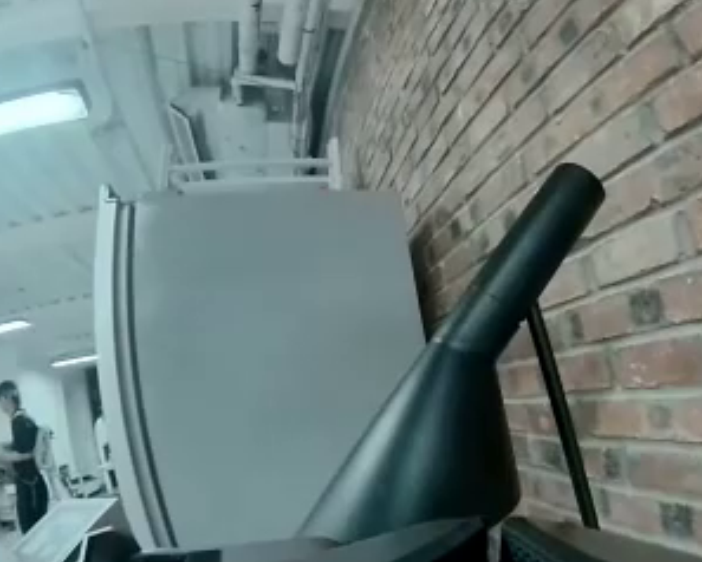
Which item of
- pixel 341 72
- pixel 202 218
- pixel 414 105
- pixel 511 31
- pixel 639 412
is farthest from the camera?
pixel 341 72

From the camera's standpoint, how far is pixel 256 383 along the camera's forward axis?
0.583 metres

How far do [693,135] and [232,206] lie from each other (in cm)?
66.4

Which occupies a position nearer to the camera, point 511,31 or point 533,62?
point 533,62

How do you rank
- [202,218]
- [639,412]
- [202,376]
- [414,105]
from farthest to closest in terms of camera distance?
1. [414,105]
2. [202,218]
3. [202,376]
4. [639,412]

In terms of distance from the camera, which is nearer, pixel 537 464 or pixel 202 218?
pixel 537 464

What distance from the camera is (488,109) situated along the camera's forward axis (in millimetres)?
528

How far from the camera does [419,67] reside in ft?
2.593

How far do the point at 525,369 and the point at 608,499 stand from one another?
0.216m

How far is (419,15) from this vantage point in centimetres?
78.9

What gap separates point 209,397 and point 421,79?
754mm

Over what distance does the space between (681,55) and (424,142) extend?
582 millimetres

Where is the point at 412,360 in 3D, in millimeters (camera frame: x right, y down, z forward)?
(105, 141, 632)

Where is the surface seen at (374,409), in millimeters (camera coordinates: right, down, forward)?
(31, 215, 594)

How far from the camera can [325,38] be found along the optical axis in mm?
1692

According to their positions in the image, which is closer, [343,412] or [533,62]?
[533,62]

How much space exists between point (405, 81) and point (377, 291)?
57.0 cm

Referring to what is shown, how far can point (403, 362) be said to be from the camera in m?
0.628

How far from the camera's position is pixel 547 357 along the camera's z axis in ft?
0.668

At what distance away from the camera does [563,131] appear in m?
0.367

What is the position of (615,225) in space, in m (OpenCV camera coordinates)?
(0.260, -0.068, 0.297)

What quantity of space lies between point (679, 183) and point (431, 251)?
21.68 inches

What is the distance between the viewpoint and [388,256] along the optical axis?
0.687m
